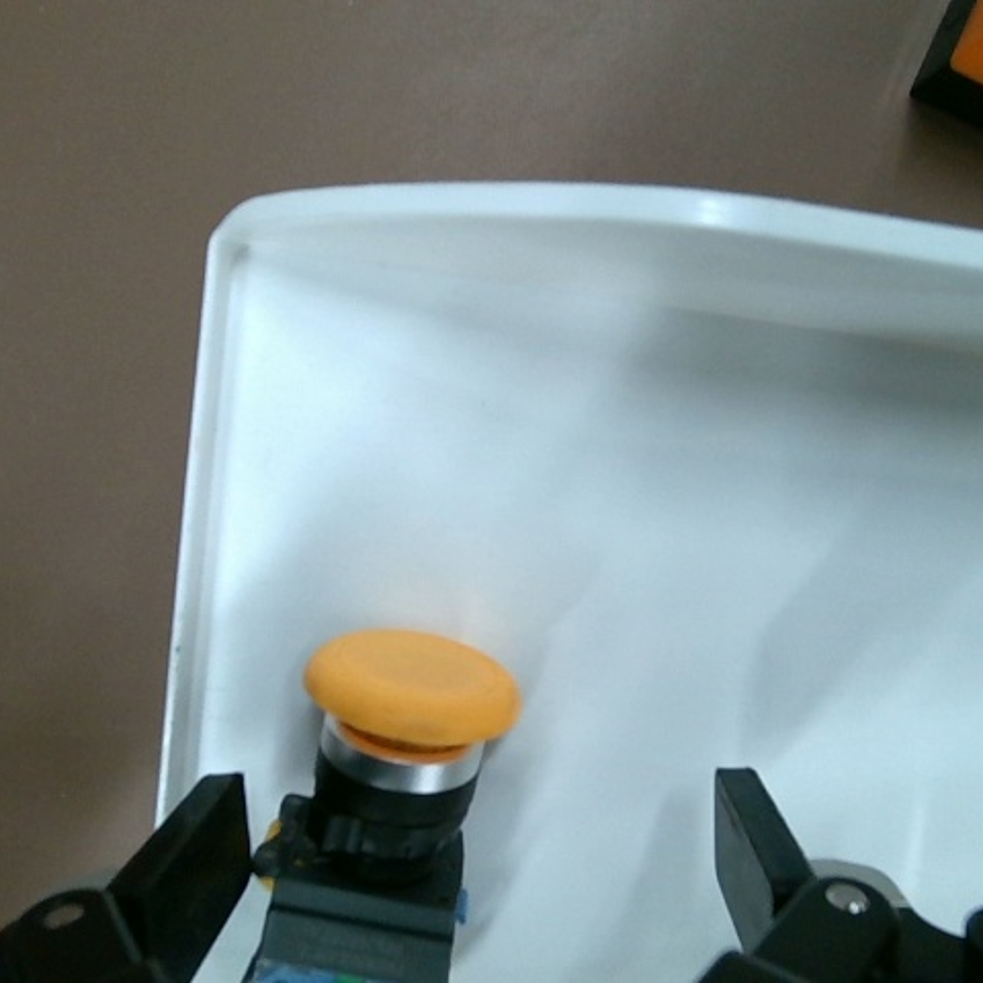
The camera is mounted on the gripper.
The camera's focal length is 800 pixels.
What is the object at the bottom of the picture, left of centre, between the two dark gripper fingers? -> It is a push-button switch with a yellow-orange mushroom-shaped cap and a dark body.
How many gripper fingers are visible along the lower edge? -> Two fingers.
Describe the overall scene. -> A gripper is reaching over a white tray on a brown surface. A push-button switch with a rounded yellow-orange cap is in the tray. Part of a black and orange object shows in the top right corner.
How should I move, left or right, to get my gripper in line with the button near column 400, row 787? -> Left.
